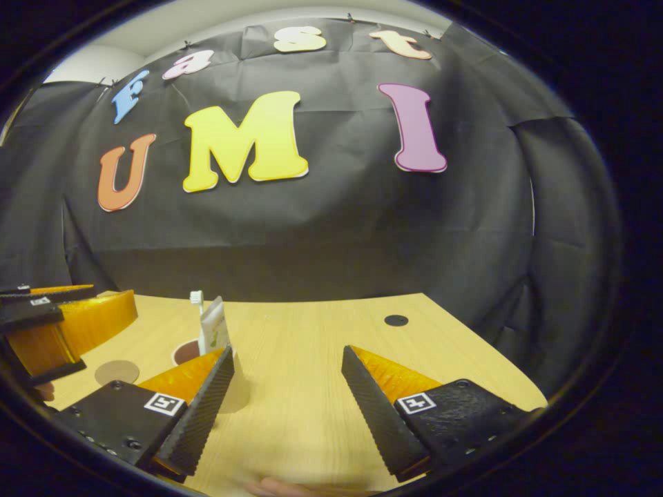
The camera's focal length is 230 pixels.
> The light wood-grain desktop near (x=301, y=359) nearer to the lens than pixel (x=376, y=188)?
Yes.
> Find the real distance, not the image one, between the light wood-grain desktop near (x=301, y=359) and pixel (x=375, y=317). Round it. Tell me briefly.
Roughly 20 cm in a straight line.
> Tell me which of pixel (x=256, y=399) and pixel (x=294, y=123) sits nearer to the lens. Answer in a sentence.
The nearer one is pixel (x=256, y=399).
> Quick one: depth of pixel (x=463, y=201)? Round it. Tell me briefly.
49 cm or so.
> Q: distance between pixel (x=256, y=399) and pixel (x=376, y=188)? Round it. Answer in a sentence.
My estimate is 51 cm.
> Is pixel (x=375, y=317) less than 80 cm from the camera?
Yes.
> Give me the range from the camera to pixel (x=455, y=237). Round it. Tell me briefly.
Depth: 52 cm.
